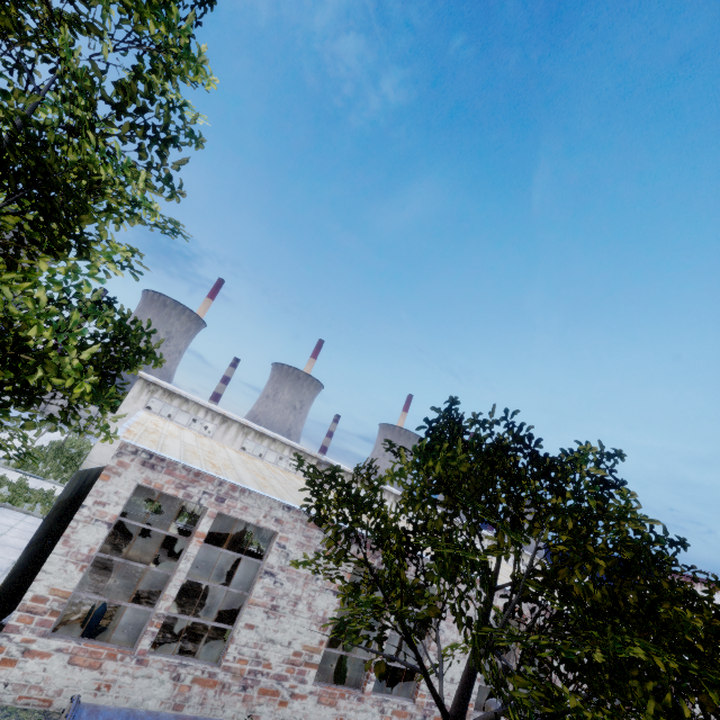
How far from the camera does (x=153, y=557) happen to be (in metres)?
16.6

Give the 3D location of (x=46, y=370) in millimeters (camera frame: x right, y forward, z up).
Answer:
(-4440, 5102, -151)

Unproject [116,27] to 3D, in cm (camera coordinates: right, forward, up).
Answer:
(-348, 514, 475)

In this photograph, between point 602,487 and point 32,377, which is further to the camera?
point 602,487

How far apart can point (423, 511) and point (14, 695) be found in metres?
8.72

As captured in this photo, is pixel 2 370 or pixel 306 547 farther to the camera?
pixel 306 547

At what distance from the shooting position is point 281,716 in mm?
9047

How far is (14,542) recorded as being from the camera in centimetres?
1284

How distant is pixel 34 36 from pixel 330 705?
49.9 ft

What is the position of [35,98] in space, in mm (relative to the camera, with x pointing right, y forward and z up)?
(-3768, 4180, 3037)

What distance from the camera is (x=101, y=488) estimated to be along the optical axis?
792cm

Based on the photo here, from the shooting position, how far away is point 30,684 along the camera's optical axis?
6980 millimetres

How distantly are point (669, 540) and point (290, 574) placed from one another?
861 cm

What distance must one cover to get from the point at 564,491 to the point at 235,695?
924cm

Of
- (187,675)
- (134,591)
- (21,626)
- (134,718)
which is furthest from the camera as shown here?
(134,591)

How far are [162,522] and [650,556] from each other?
67.8 feet

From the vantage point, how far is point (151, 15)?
4930 millimetres

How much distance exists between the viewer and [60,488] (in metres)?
21.2

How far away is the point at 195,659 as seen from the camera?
843 cm

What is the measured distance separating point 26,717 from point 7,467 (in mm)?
19727

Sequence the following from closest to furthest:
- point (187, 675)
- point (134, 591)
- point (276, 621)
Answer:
point (187, 675)
point (276, 621)
point (134, 591)

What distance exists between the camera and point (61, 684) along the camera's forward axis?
719cm

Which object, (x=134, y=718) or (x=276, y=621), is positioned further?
(x=276, y=621)
